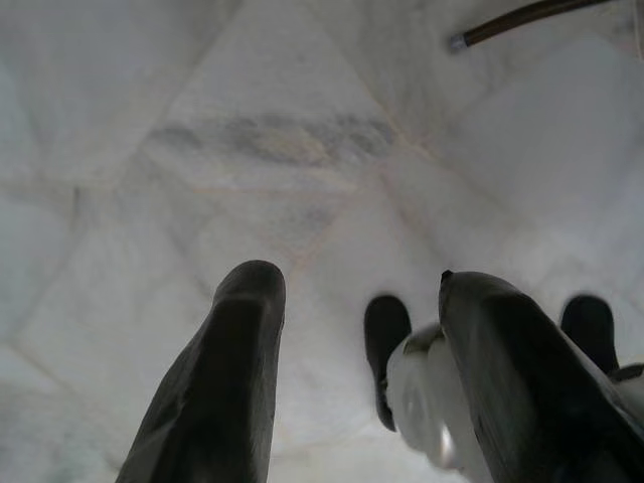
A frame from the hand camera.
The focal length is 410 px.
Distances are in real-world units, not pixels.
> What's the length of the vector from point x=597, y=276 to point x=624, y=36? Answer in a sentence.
It comes to 37 cm.
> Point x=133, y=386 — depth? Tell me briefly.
Around 66 cm.
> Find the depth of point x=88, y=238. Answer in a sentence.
It's roughly 67 cm from the lens.
